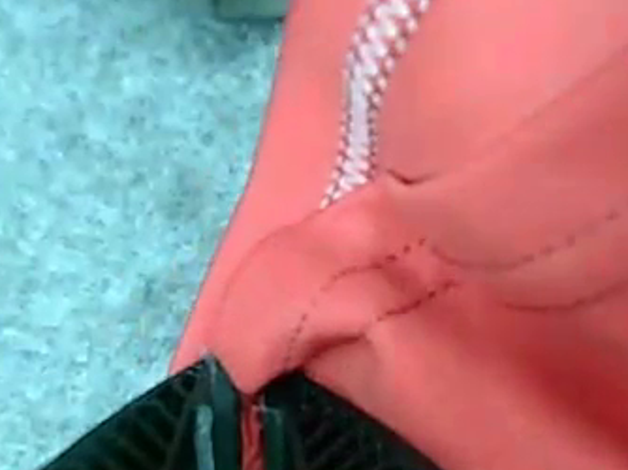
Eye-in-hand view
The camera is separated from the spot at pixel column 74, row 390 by 11.8 cm.
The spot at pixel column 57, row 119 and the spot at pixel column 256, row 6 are 3.0 cm apart.
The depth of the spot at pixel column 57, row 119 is 11.2 cm.
